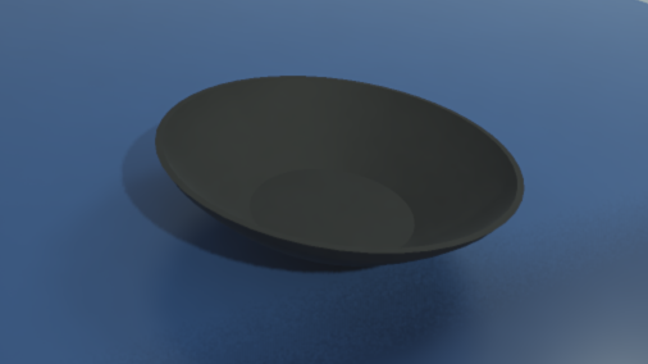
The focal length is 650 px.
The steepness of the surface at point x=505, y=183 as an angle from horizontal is 52°.
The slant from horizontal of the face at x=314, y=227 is 0°.
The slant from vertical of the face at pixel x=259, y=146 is 52°.
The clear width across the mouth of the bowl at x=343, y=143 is 16.4 cm.
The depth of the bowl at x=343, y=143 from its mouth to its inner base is 3.7 cm.
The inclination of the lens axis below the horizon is 30°.
